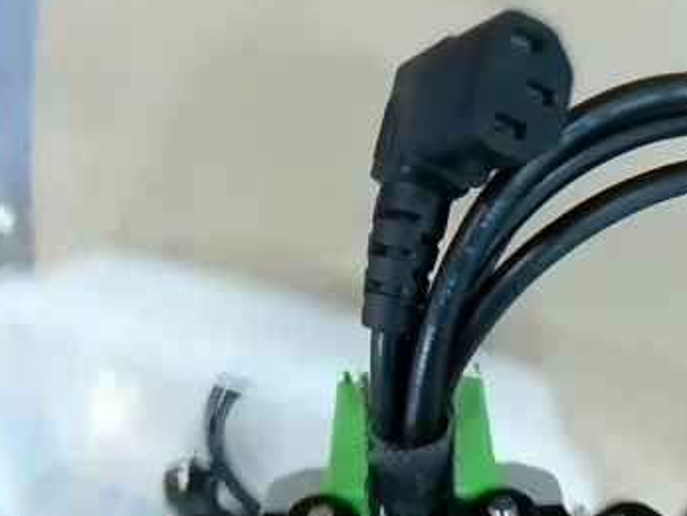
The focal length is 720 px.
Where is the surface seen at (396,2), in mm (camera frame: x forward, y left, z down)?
(337, -25, -126)

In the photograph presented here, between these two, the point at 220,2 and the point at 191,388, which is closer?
the point at 220,2

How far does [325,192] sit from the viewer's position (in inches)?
15.25

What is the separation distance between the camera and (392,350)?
0.412ft

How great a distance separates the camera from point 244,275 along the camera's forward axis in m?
0.42

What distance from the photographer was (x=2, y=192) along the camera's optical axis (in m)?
1.56

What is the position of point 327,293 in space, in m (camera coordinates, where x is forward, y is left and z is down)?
(0.411, 0.009, 0.020)

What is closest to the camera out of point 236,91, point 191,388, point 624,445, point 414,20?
point 414,20

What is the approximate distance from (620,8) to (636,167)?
8.1 centimetres

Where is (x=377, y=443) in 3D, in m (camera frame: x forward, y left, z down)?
(0.129, -0.006, 0.034)

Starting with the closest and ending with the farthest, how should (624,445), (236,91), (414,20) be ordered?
(414,20)
(236,91)
(624,445)

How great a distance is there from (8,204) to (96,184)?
131.7 cm

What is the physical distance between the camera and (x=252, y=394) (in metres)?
0.43

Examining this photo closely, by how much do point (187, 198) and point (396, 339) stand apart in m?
0.30

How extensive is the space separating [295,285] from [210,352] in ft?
0.37

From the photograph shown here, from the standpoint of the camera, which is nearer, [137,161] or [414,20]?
[414,20]

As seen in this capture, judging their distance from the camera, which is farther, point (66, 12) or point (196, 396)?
point (196, 396)

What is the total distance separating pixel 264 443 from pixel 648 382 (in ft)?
0.79

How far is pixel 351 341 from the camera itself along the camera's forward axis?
0.37 m

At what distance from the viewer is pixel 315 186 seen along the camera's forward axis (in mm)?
387

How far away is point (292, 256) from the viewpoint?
0.41 m

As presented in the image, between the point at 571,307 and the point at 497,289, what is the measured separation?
271 millimetres

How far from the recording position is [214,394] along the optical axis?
42.5cm
